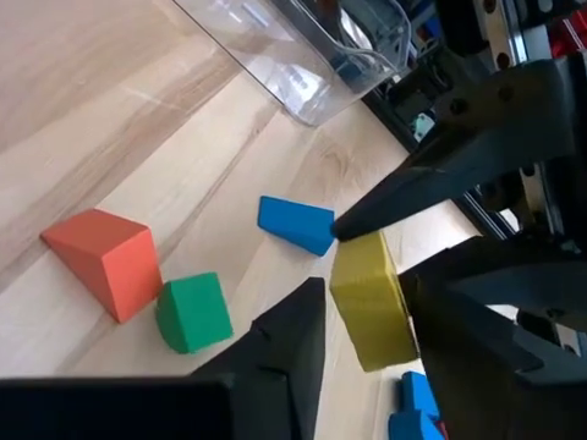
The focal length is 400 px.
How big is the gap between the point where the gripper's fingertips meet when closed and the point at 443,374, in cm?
3.3

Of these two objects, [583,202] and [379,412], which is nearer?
[583,202]

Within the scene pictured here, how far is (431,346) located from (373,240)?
42mm

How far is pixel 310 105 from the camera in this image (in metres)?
0.419

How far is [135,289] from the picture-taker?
0.208m

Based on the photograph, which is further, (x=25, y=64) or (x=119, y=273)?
(x=25, y=64)

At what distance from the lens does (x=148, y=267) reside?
0.693 ft

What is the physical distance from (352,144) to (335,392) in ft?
0.898

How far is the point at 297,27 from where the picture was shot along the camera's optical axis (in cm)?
46.1

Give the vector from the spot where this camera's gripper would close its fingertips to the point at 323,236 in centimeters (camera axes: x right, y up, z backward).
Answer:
(0.3, 0.6, -20.3)

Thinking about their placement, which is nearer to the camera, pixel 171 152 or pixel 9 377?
pixel 9 377

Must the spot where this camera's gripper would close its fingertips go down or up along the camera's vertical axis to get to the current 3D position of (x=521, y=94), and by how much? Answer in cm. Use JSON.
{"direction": "up", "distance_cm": 5.8}

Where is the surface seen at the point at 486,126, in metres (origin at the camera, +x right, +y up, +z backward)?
(0.063, 0.031, -0.125)

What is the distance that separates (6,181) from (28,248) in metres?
0.036

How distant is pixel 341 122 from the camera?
0.459 meters

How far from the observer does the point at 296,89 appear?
41.7 centimetres

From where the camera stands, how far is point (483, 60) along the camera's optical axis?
150 millimetres

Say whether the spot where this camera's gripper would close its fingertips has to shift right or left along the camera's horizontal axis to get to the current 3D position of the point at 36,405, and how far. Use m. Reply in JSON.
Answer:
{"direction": "left", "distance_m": 0.044}

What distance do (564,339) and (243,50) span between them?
353 mm

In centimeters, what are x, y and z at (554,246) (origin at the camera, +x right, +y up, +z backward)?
(9.8, -1.0, -14.0)

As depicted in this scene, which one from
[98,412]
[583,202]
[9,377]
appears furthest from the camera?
[9,377]

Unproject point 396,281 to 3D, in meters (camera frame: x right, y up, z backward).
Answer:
(0.026, -0.016, -0.099)

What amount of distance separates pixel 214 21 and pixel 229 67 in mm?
53

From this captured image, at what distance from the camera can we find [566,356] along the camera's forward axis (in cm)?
6.2

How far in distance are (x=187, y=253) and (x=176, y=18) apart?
0.214 meters

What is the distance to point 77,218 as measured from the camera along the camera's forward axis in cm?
21.7

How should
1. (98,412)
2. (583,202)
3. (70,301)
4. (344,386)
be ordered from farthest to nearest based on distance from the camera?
(344,386)
(70,301)
(583,202)
(98,412)
